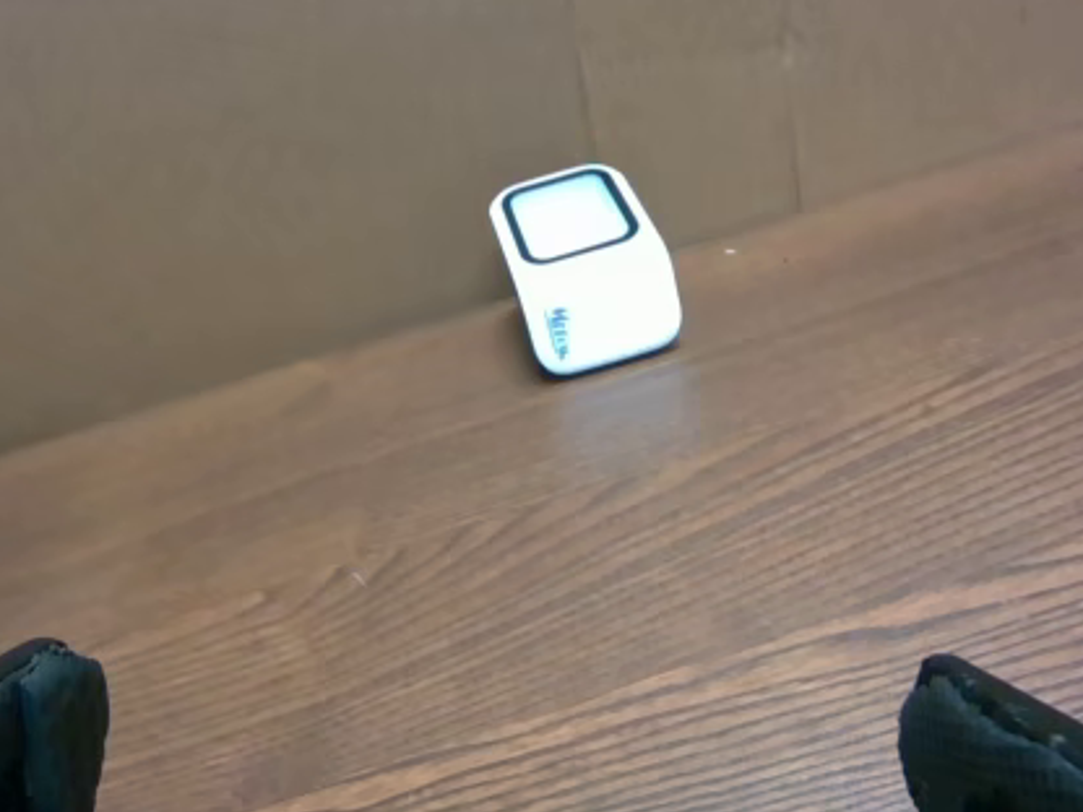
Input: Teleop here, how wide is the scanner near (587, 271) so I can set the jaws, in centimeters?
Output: The scanner near (587, 271) is approximately 9.1 centimeters in width.
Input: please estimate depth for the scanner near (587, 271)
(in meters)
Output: The range from the camera to the scanner near (587, 271) is 0.480 meters.
